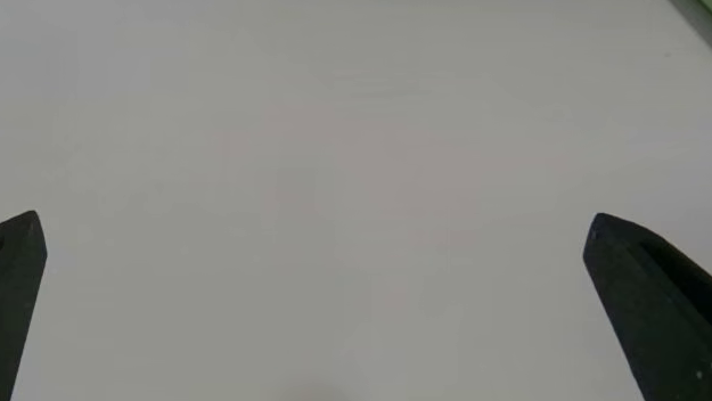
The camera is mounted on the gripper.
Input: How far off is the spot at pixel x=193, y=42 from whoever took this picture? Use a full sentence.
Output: In this image, the depth of the spot at pixel x=193, y=42 is roughly 34.7 centimeters.
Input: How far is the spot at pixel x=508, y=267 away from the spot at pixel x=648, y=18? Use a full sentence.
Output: The vector from the spot at pixel x=508, y=267 to the spot at pixel x=648, y=18 has a length of 18.9 centimeters.
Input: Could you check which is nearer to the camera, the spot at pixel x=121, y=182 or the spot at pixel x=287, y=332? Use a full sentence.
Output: Looking at the spot at pixel x=121, y=182 and the spot at pixel x=287, y=332, what sits nearer the lens is the spot at pixel x=287, y=332.
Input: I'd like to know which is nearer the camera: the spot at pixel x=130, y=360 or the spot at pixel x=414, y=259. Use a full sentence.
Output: Checking the spot at pixel x=130, y=360 against the spot at pixel x=414, y=259, the one with less depth is the spot at pixel x=130, y=360.
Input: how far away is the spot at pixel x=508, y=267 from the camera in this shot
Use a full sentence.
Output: Seen from the camera, the spot at pixel x=508, y=267 lies at a depth of 24.6 centimeters.
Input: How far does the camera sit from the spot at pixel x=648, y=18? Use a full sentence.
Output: The camera depth at the spot at pixel x=648, y=18 is 37.5 centimeters.
